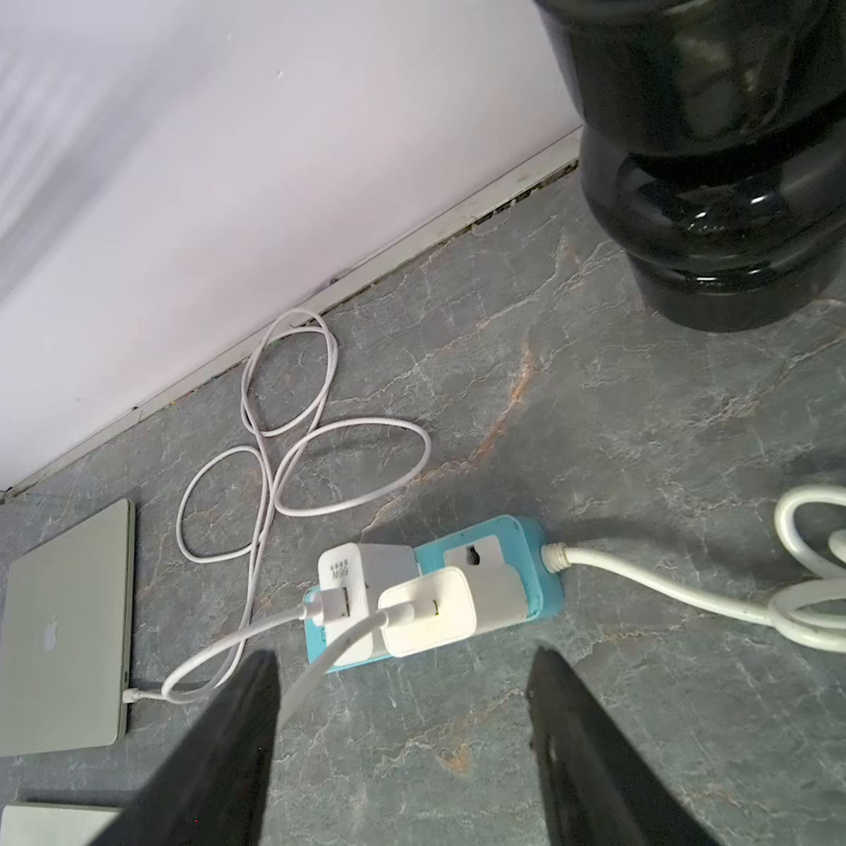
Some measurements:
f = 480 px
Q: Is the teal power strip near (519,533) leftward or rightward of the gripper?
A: right
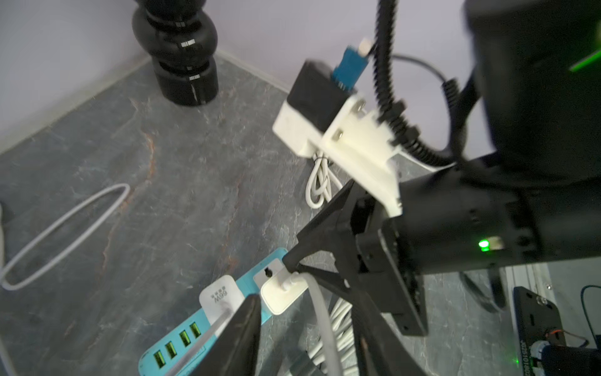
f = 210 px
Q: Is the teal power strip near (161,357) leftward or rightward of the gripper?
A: left
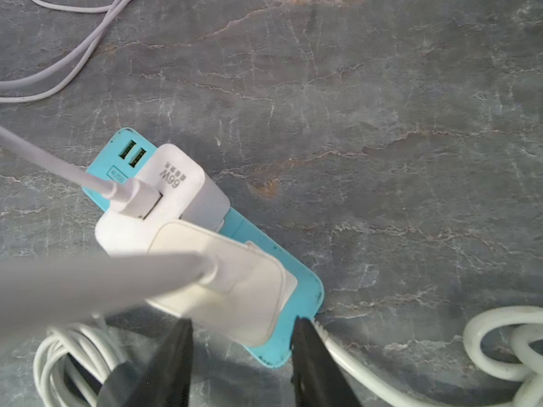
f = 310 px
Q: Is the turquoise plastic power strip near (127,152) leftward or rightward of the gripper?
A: left
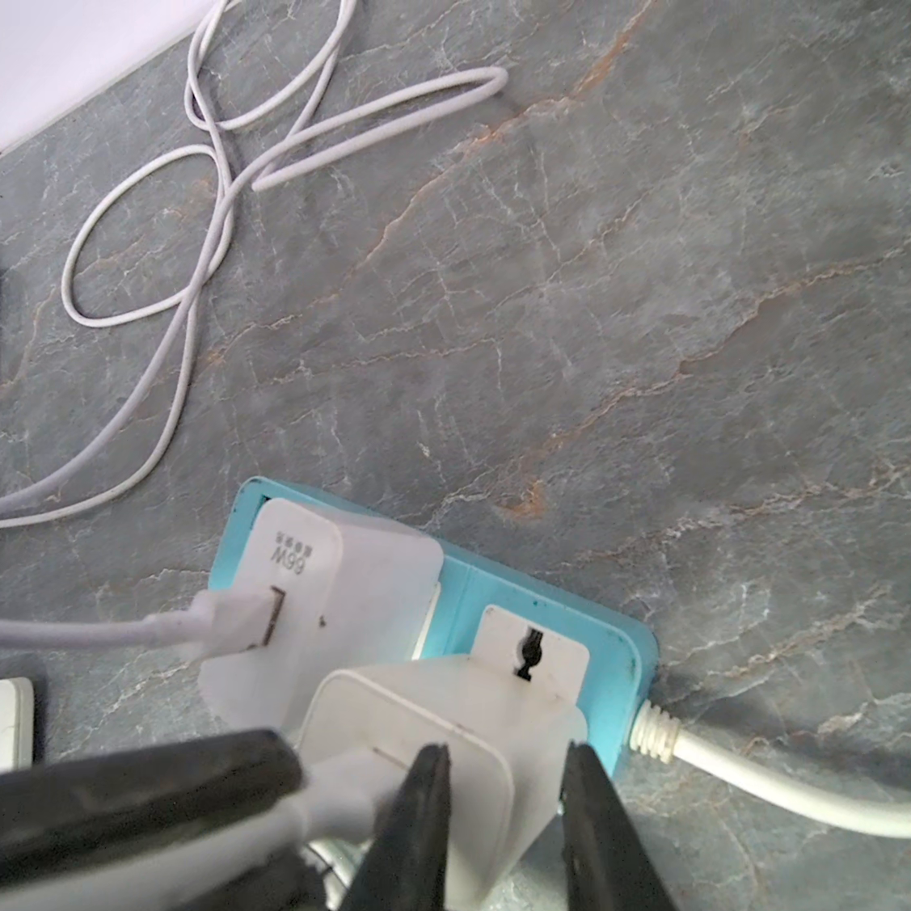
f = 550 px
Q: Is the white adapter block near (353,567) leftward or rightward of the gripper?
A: left
